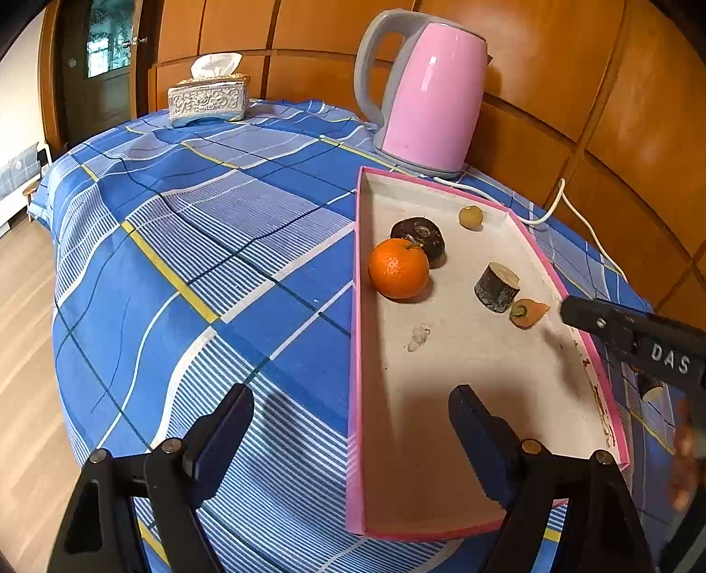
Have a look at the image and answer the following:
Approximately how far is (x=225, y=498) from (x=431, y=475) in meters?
0.10

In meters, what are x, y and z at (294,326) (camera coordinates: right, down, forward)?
(-0.033, 0.023, 0.159)

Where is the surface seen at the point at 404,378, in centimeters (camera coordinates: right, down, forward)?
(2.9, 5.0, 14.9)

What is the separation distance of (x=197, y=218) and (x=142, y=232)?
0.170ft

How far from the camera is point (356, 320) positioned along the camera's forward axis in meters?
0.13

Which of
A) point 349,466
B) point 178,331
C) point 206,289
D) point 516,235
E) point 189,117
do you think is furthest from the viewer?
point 189,117

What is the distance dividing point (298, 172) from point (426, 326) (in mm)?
241

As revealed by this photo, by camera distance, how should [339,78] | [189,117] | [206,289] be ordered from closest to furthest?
1. [206,289]
2. [189,117]
3. [339,78]

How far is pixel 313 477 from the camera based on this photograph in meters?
0.11

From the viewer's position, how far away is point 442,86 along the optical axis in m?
0.29

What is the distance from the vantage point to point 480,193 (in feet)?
1.20

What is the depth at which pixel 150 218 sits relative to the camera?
204 millimetres

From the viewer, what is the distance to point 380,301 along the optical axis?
18.6 centimetres

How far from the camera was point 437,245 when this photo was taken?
212 mm

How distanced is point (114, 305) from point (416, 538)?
23.4 cm

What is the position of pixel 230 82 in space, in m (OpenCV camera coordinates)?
(-0.242, -0.419, 0.424)

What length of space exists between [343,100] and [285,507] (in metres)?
0.73

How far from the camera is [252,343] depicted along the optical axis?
146 millimetres

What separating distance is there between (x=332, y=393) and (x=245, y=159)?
0.33 m

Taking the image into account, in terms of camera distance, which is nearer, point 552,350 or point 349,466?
point 349,466

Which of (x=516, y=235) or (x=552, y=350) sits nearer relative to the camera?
(x=552, y=350)

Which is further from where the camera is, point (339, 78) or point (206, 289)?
point (339, 78)

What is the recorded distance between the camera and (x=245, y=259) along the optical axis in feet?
0.63
